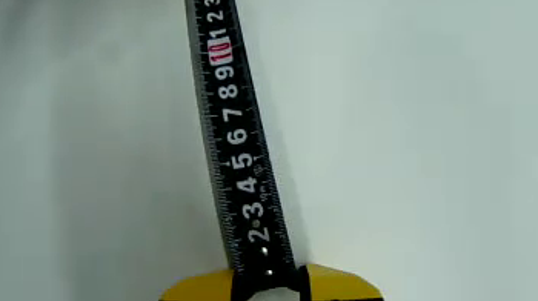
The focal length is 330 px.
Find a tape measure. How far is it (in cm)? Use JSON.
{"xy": [243, 181], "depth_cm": 11.7}
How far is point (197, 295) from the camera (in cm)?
8.4
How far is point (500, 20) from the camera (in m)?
0.162
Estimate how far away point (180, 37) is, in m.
0.157
